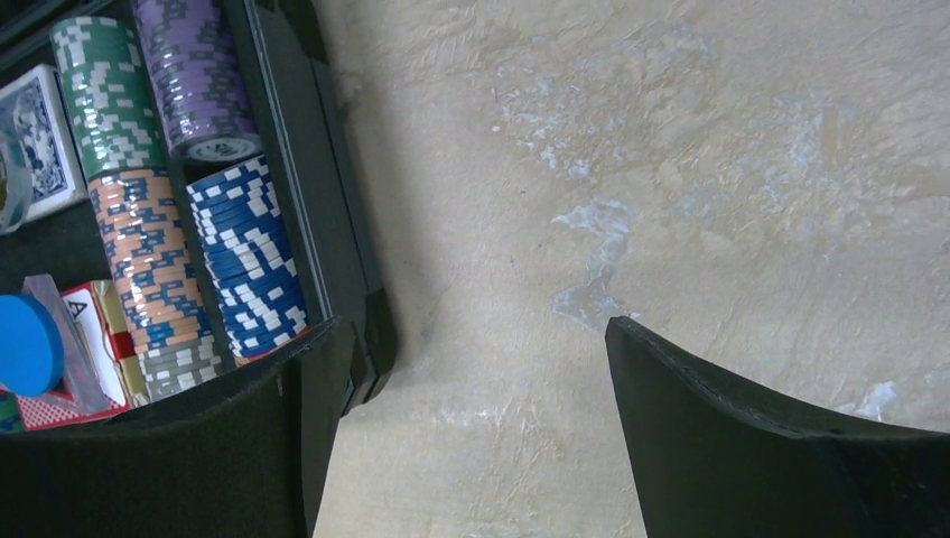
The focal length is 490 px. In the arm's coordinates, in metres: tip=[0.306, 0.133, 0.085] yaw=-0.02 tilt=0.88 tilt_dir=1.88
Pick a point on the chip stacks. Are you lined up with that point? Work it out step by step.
Chip stacks: at (241, 269)
Going straight down, the gripper lands at: (541, 298)
Offset right in the image ≈ -0.105 m
Offset up in the image ≈ 0.015 m
Image right, in the arm's axes = (cos(yaw), sin(yaw)) = (cos(-0.02), sin(-0.02)) = (1.000, -0.020)
Image up, in the arm's axes = (-sin(yaw), cos(yaw)) = (0.020, 1.000)
Move = offset right * image right + offset up * image up = -0.105 * (1.000, -0.020) + 0.015 * (0.020, 1.000) = (-0.105, 0.017) m
New position = tip + move = (0.306, 0.133) + (-0.105, 0.017) = (0.201, 0.150) m
Length of the move = sqrt((-0.105)^2 + 0.017^2) = 0.106 m
Lined up (within 0.02 m)? 0.106 >= 0.02, so no
